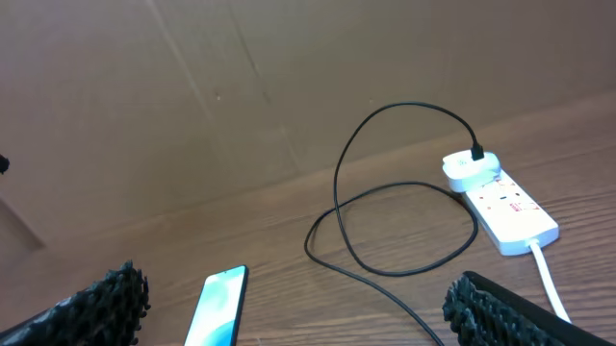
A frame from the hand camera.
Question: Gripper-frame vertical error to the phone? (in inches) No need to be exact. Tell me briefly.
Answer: Nudge it 11 inches down.

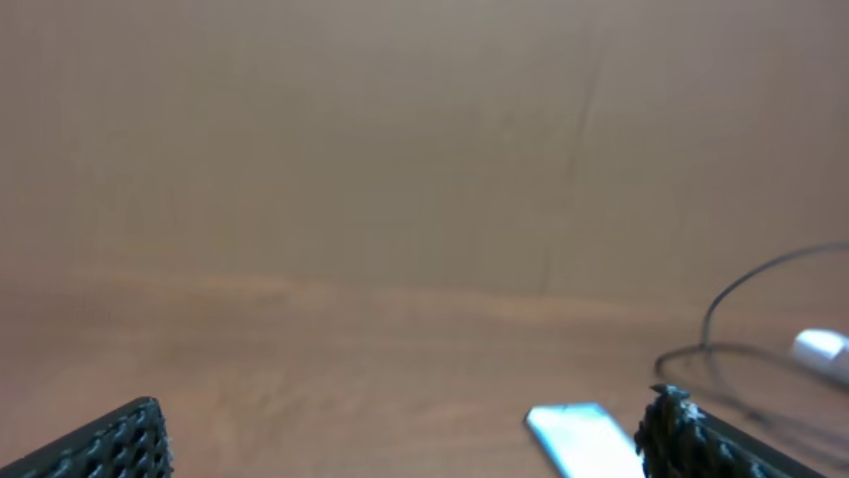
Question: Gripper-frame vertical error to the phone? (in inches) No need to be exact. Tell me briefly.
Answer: Nudge it 9 inches down.

